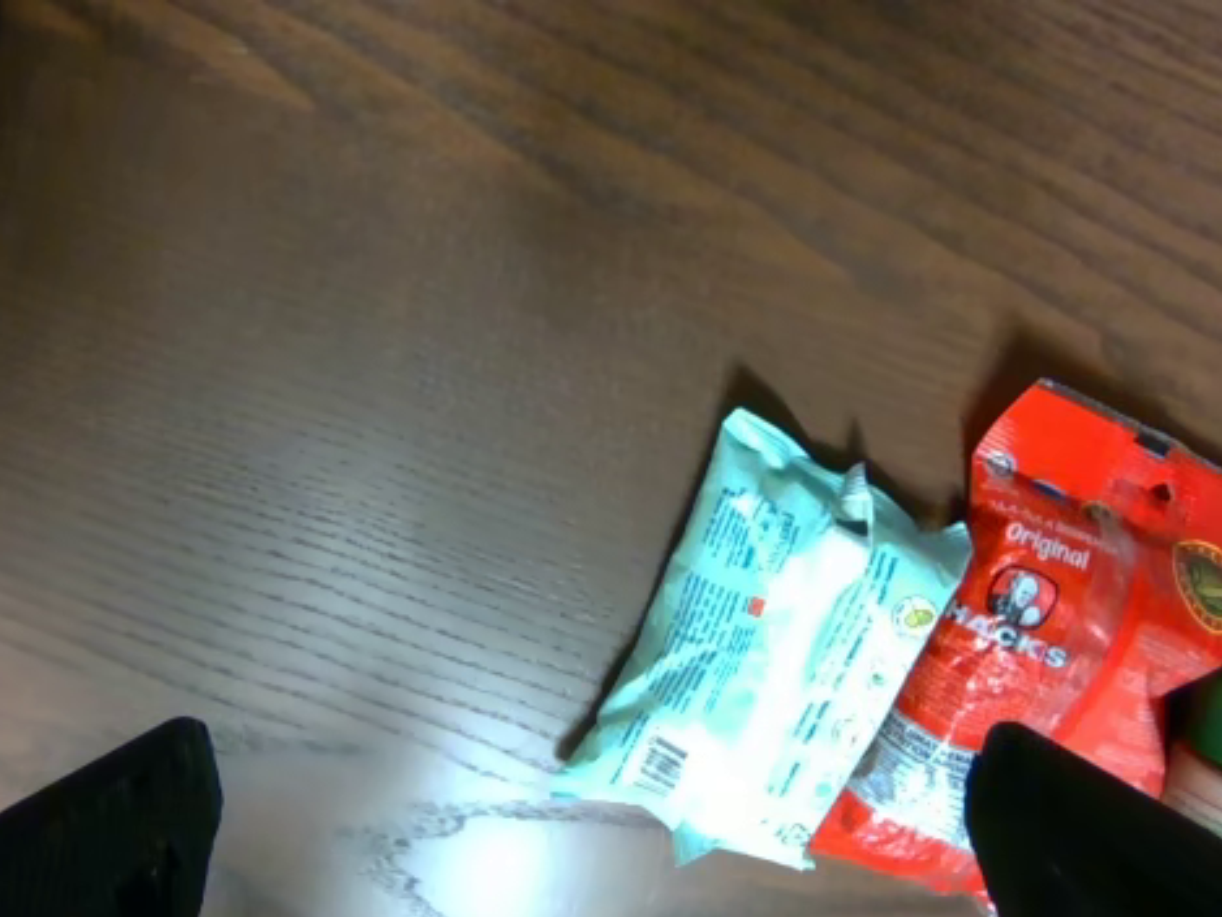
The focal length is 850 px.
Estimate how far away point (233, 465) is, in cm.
25.1
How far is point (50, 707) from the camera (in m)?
0.263
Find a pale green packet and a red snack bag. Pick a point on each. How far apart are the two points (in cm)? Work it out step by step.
Pale green packet: at (809, 584), depth ≈ 23.7 cm
Red snack bag: at (1145, 564), depth ≈ 23.6 cm
Gap across the image ≈ 9.5 cm
Depth gap = 23.7 − 23.6 = 0.1 cm
Distance = √(gap across the image² + depth gap²) = √(9.5² + 0.1²) = 9.5 cm
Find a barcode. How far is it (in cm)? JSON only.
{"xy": [665, 759], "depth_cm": 25.1}
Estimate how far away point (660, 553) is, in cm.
26.2
